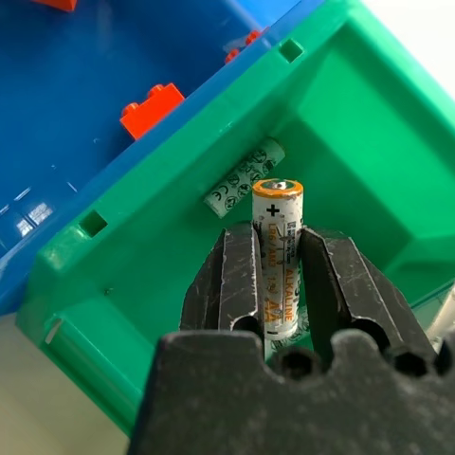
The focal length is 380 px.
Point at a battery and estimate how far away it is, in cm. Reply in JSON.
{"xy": [276, 248], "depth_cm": 10.7}
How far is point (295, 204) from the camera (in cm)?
10.4
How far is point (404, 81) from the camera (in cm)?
12.8
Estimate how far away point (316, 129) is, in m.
0.202
